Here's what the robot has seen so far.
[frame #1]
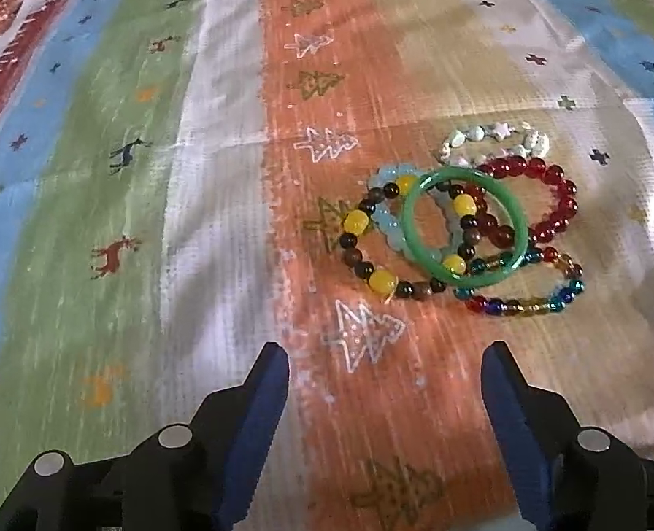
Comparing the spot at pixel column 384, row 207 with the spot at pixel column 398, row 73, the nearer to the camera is the spot at pixel column 384, row 207.
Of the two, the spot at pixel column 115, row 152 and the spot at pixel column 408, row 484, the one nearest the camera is the spot at pixel column 408, row 484.
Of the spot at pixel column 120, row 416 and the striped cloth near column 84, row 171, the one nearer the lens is the spot at pixel column 120, row 416.
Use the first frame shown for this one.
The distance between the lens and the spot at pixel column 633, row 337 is 206 mm.
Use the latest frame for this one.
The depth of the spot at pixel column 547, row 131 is 287 mm.
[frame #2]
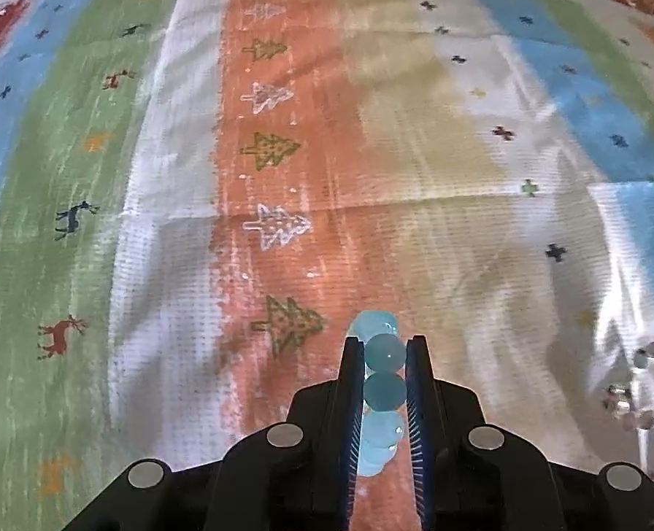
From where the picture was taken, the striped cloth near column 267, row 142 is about 327 mm away.
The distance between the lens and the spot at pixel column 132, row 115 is 332 mm.
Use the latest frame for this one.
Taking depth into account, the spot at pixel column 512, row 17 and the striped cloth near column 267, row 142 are 387 mm apart.
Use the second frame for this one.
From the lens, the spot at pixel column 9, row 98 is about 337 mm away.
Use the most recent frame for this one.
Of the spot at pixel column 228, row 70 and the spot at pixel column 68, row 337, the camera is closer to the spot at pixel column 68, row 337.
